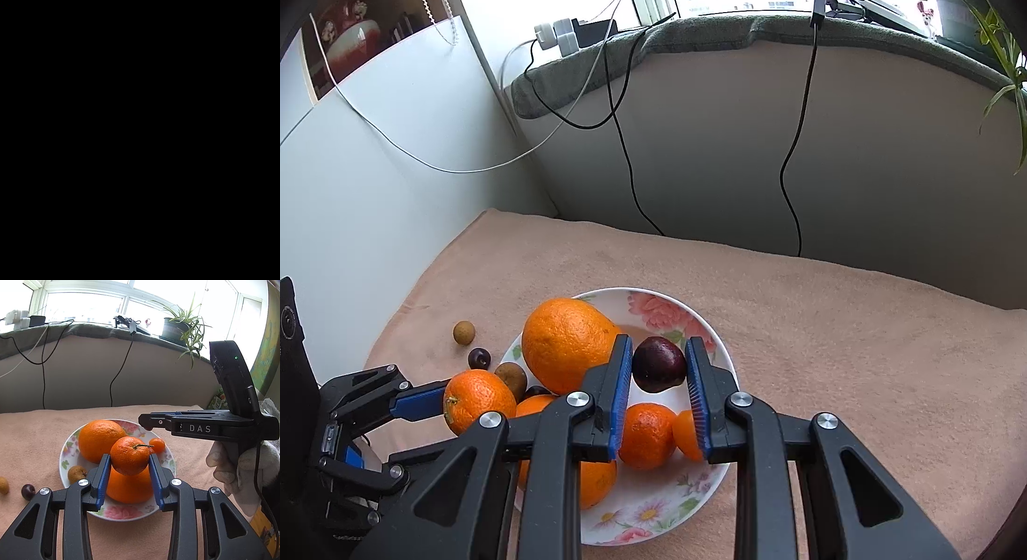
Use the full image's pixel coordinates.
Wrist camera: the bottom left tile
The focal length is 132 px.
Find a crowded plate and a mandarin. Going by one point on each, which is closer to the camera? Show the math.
Crowded plate: at (123, 513), depth ≈ 13.3 cm
Mandarin: at (129, 455), depth ≈ 10.7 cm
Depths: 10.7 < 13.3
Closer to the camera: mandarin
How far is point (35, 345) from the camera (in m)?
0.238
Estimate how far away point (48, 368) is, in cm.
31.5
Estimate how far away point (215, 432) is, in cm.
9.6
